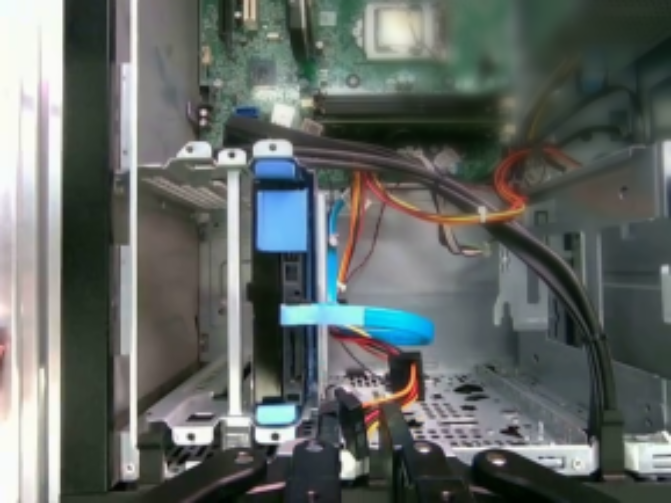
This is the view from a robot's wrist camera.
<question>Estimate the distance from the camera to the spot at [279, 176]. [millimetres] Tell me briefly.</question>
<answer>The spot at [279, 176] sits 176 mm from the camera.</answer>
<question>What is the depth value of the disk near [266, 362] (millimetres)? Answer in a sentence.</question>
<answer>From where the picture was taken, the disk near [266, 362] is about 181 mm away.</answer>
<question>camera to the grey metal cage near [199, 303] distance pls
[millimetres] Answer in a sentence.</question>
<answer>Relative to the camera, the grey metal cage near [199, 303] sits at a depth of 328 mm.</answer>
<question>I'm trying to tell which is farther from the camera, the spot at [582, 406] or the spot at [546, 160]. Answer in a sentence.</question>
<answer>Between the spot at [582, 406] and the spot at [546, 160], the one lying at greater depth is the spot at [546, 160].</answer>
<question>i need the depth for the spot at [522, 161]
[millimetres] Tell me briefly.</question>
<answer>The camera depth at the spot at [522, 161] is 309 mm.</answer>
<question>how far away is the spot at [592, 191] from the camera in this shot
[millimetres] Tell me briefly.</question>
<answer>The spot at [592, 191] is at a depth of 226 mm.</answer>
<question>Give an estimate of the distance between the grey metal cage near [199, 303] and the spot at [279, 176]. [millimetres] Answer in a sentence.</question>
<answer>The segment joining the grey metal cage near [199, 303] and the spot at [279, 176] has a length of 188 mm.</answer>
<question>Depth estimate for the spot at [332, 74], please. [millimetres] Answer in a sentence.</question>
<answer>In camera coordinates, the spot at [332, 74] has a depth of 322 mm.</answer>
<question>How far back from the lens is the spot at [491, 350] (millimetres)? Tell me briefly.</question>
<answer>The spot at [491, 350] is at a depth of 332 mm.</answer>
